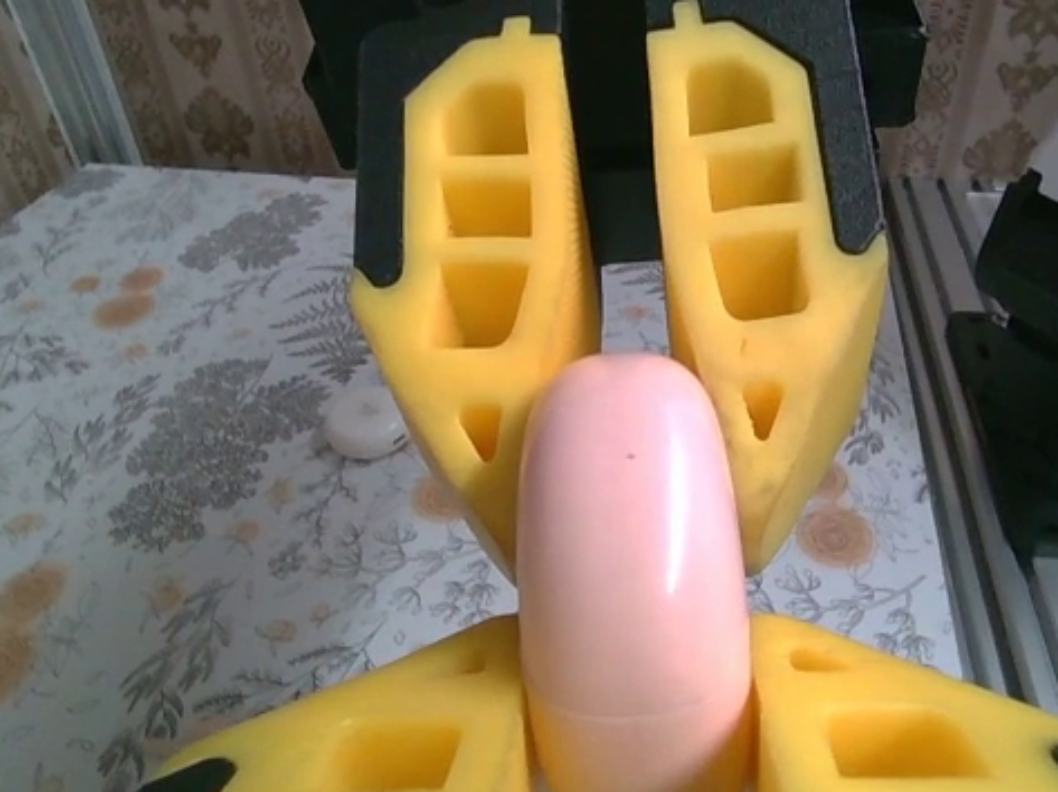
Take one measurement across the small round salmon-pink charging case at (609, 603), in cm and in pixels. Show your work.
True size ≈ 1.9 cm
Endpoints: (520, 606), (746, 599)
Apparent size = √((746 − 520)² + (606 − 599)²) = 226 px
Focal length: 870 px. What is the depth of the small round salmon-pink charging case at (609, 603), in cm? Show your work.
Distance = focal length × true size / apparent size = 870 × 1.9 / 226 = 7.3 cm
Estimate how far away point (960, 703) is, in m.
0.07
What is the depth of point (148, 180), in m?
0.76
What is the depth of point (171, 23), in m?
0.75
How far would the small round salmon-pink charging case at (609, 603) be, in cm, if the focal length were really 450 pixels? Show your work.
Distance = focal length × true size / apparent size = 450 × 1.9 / 226 = 3.8 cm
